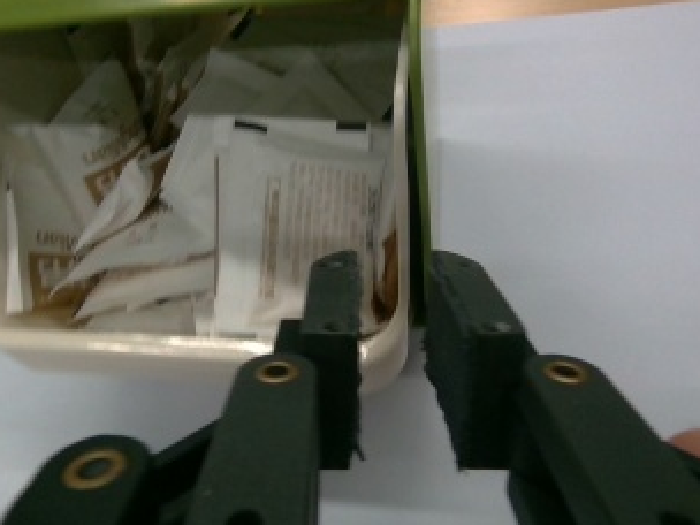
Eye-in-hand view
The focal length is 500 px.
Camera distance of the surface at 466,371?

7.8 cm

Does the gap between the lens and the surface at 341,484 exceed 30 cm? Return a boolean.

false

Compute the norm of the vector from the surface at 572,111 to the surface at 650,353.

14.4 cm

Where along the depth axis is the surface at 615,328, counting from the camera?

18.3 cm

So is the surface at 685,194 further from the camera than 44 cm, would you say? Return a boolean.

false

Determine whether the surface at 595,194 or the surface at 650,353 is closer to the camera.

the surface at 650,353

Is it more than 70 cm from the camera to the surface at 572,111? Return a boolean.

false

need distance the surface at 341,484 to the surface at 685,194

18.9 cm

